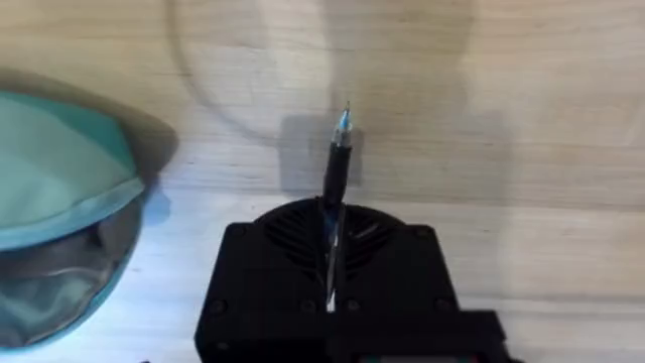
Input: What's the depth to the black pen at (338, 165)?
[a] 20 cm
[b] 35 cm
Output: [a]
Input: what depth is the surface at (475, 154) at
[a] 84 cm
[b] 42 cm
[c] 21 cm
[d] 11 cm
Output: [c]
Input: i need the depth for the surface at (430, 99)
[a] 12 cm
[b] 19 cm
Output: [b]
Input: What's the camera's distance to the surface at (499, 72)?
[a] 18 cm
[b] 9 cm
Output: [a]
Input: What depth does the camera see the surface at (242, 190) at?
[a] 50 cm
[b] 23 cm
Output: [b]
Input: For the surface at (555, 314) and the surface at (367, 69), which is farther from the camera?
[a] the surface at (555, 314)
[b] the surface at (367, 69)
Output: [a]
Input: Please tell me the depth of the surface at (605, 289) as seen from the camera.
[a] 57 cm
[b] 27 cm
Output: [b]
